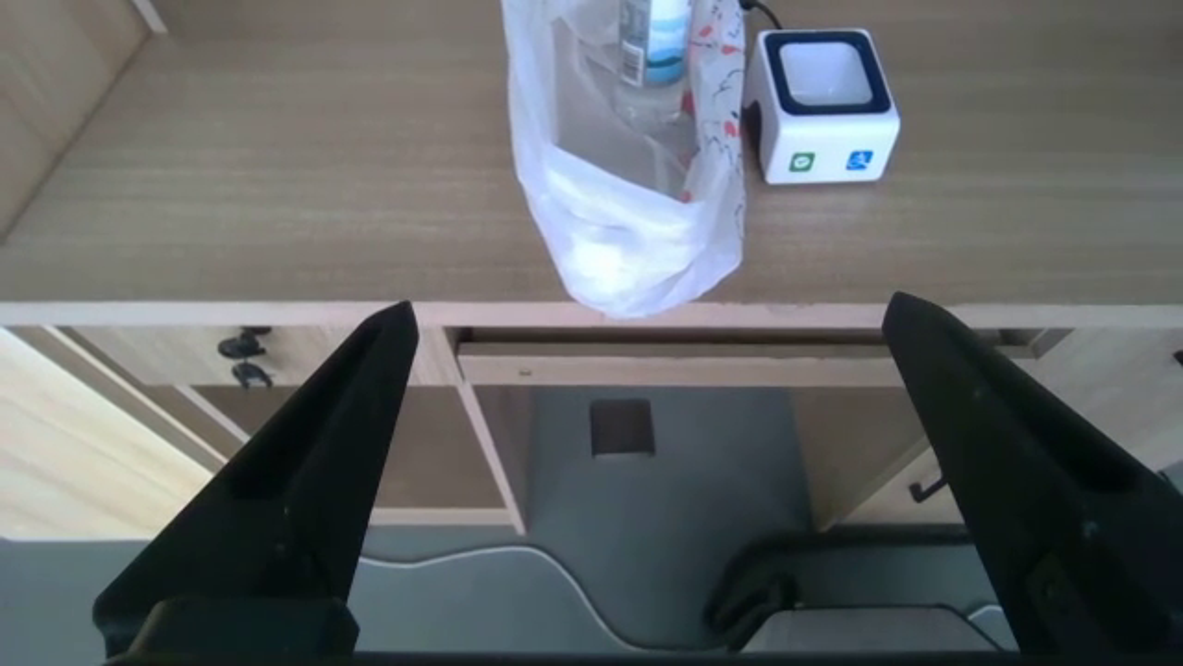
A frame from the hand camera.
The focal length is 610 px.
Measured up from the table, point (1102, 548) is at 0.263 m.
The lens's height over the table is 0.336 m.
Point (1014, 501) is 0.250 m above the table.
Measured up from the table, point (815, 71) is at 0.063 m.
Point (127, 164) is 0.000 m above the table.
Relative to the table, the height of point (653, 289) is 0.052 m.
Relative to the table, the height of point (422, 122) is 0.000 m.
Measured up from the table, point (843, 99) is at 0.058 m.
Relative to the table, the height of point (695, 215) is 0.101 m.
